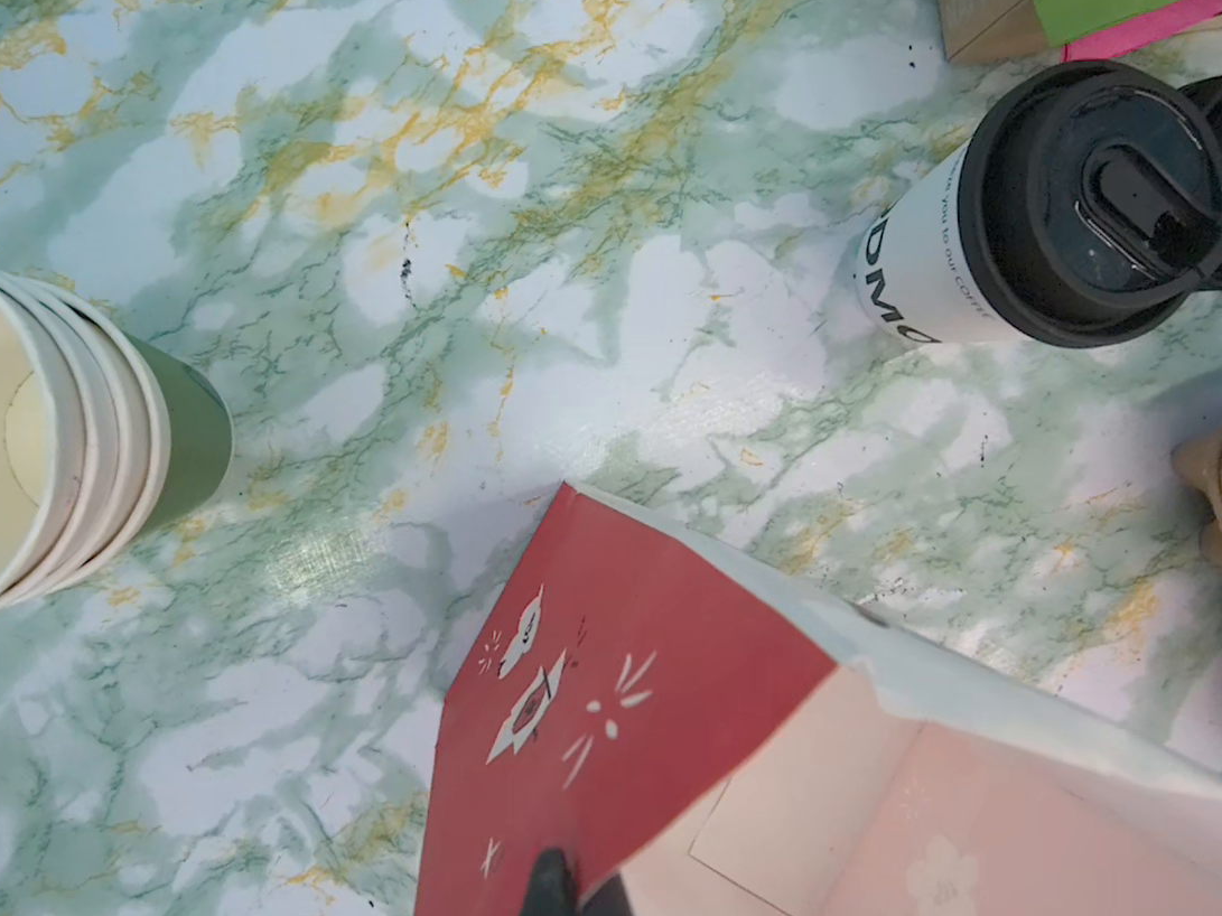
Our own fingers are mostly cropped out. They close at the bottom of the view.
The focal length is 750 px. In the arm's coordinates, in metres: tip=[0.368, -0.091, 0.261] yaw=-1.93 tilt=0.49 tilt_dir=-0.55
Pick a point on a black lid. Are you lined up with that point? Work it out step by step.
Black lid: pixel (1094, 166)
Going straight down, the gripper lands at: (531, 739)
Error right in the image ~ 0.185 m
Error up in the image ~ 0.139 m
Image right, in the arm's axes = (cos(yaw), sin(yaw)) = (cos(-1.93), sin(-1.93)) = (-0.352, -0.936)
Image up, in the arm's axes = (-sin(yaw), cos(yaw)) = (0.936, -0.352)
Move = error right * image right + error up * image up = 0.185 * (-0.352, -0.936) + 0.139 * (0.936, -0.352) = (0.065, -0.222) m
Target = tip + move = (0.368, -0.091) + (0.065, -0.222) = (0.433, -0.313) m
Length of the move = sqrt(0.065**2 + (-0.222)**2) = 0.231 m
Lined up (within 0.02 m)? 0.231 >= 0.02, so no
